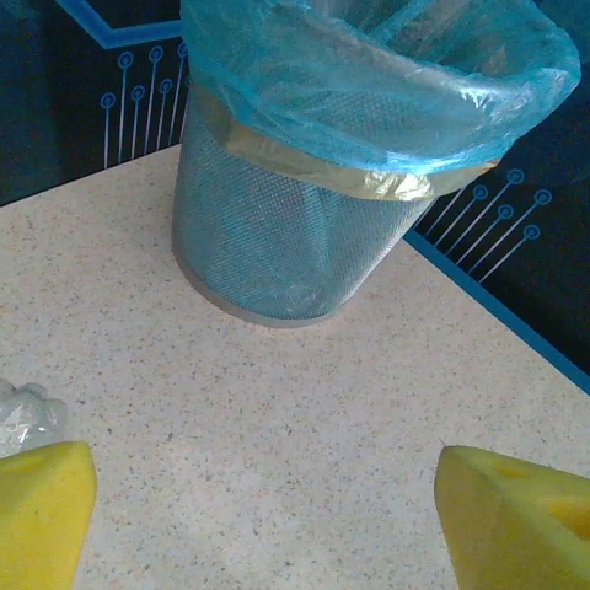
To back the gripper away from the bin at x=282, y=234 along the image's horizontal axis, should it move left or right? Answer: Left
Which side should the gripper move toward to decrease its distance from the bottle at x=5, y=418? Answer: Left
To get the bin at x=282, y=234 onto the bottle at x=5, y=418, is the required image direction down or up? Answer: Down
